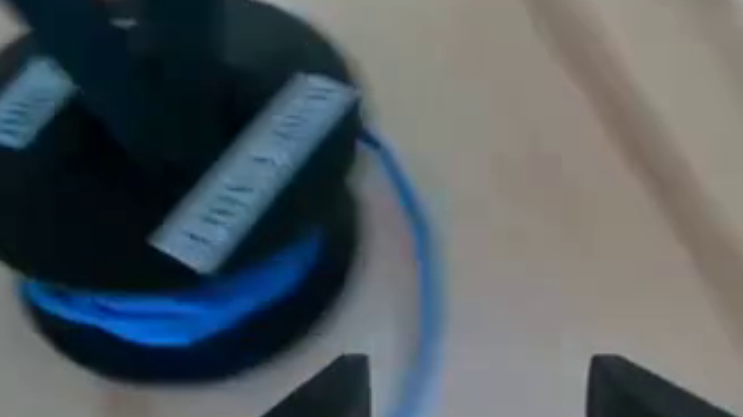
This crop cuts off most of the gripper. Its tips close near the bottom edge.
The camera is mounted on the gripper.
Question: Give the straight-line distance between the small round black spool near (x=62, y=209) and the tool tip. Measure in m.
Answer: 0.074 m

